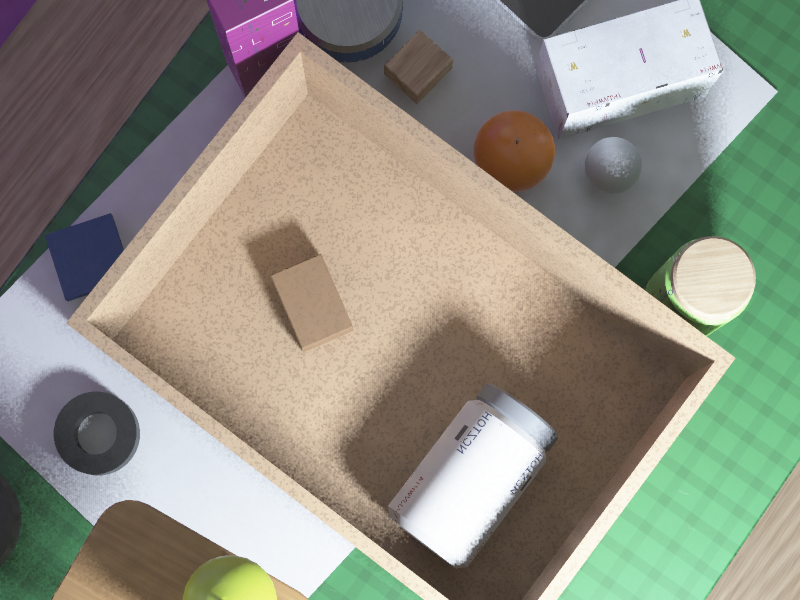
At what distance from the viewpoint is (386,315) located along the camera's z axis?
133.4cm

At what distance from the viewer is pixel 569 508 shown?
4.314 feet

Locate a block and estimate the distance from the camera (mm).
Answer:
[418, 66], 1338 mm

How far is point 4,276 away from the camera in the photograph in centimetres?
199.9

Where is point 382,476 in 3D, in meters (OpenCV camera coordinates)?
(-0.013, 0.132, 1.317)

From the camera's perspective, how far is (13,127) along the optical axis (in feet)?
6.638

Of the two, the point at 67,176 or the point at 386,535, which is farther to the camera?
the point at 67,176

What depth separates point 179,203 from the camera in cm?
122.6

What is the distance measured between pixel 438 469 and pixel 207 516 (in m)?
0.185

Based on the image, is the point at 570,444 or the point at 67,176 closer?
the point at 570,444

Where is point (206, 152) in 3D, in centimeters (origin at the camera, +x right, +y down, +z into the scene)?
(-13.5, -10.3, 123.2)

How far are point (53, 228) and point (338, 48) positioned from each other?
0.842 feet

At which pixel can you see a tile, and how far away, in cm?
(84,254), 133.2 cm

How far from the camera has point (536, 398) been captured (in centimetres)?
132.6

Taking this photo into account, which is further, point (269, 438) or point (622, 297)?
point (269, 438)

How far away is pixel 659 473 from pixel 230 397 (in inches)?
12.85

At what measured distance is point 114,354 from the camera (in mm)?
1211

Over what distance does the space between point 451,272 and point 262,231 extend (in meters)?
0.147

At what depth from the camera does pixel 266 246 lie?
1341mm
